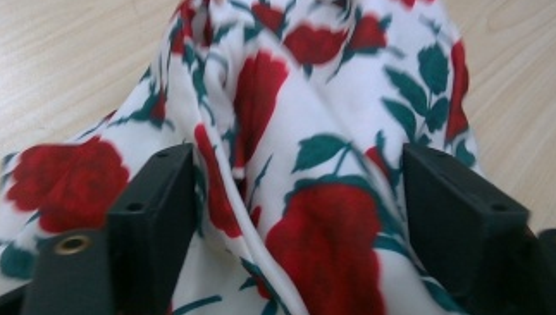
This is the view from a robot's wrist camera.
What's the z-distance of point <90, 9> from the camera in centimetres? Digits only.

21.7

State how much farther from the camera point <111, 107> is than point <219, 159>. Measure in centimetres. Digits only.

9.2

Which is the more distant of point <384, 259> and point <548, 47>?

point <548, 47>

In this picture, how far from the camera is point <553, 222> in centimetres? Digits only.

17.5

How far away does point <534, 121> sit from the point where this was shot in centimetres? Digits only.

20.4

Could you work out the distance between point <219, 159> and point <90, 9> in centimetres? Digits only.

18.2

